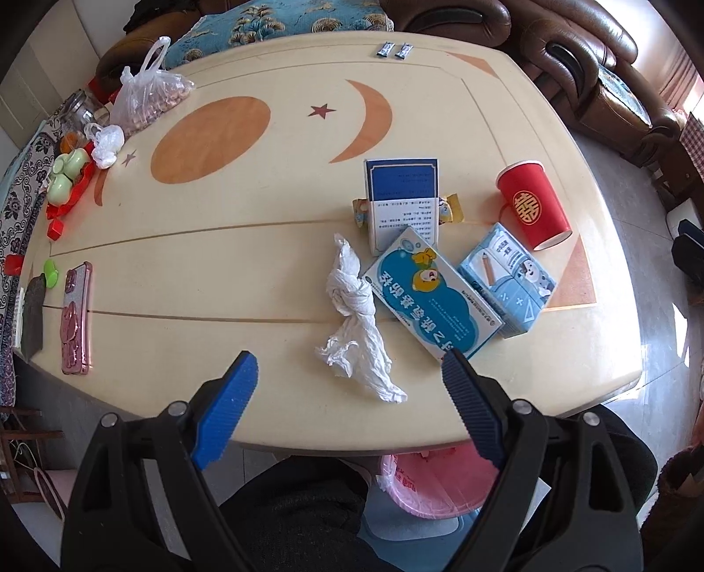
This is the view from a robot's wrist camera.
pixel [486, 365] z-depth	22.2 cm
greater camera distance (pixel [282, 175], pixel [522, 358])	pixel [282, 175]
sensor-to-pixel [218, 357] distance	22.8 cm
3D dist pixel [324, 354] to pixel [486, 365]	14.9 cm
camera range to pixel [389, 240]	23.2 cm
pixel [516, 202] depth	23.6 cm
point-to-point distance pixel [282, 175]–pixel [389, 240]	15.3 cm
pixel [324, 354] observed depth	21.2 cm
